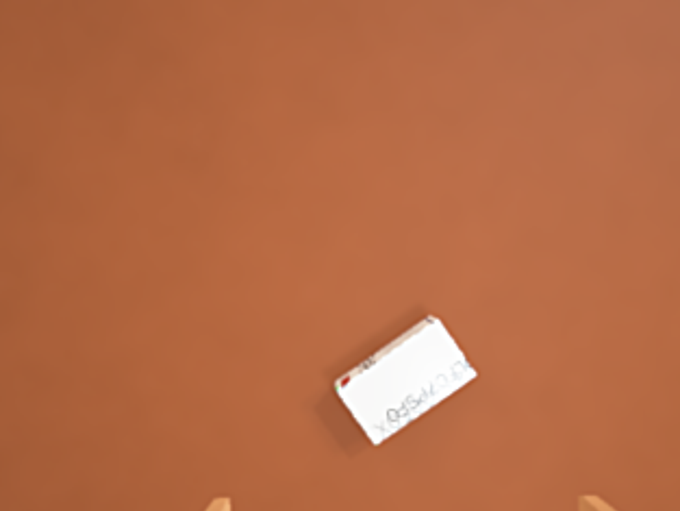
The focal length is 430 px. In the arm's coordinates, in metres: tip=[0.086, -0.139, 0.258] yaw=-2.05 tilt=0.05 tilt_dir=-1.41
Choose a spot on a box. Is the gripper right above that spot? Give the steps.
Box: pixel (405, 379)
Spot straight below the gripper: (353, 351)
Gap right in the picture ≈ 0.039 m
Gap up in the picture ≈ -0.018 m
Picture right, in the arm's axes = (cos(yaw), sin(yaw)) = (cos(-2.05), sin(-2.05)) = (-0.461, -0.887)
Picture up, in the arm's axes = (-sin(yaw), cos(yaw)) = (0.887, -0.461)
Move = gap right × picture right + gap up × picture up = 0.039 × (-0.461, -0.887) + (-0.018) × (0.887, -0.461) = (-0.034, -0.026) m
Target = tip + move = (0.086, -0.139) + (-0.034, -0.026) = (0.052, -0.165) m
Distance to move = √((-0.034)² + (-0.026)²) = 0.043 m
Lined up (within 0.02 m)? 0.043 ≥ 0.02, so no
